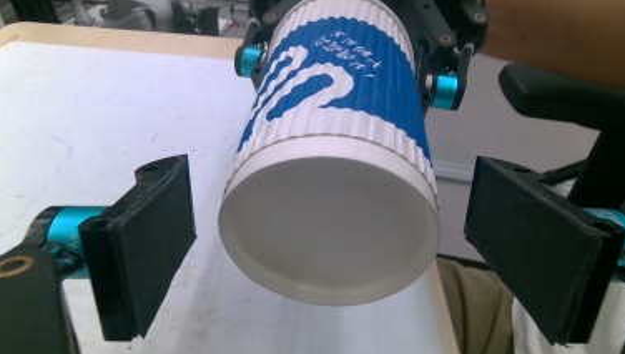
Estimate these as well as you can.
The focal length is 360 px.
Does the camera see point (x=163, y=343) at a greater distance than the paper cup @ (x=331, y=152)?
Yes.

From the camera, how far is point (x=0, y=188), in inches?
Looks like 10.9 in.

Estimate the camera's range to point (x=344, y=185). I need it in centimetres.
It's 7.8 cm away.

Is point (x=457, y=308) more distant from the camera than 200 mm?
Yes.

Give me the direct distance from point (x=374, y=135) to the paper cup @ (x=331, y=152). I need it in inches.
0.5 in

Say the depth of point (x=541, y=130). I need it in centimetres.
149.2 cm.

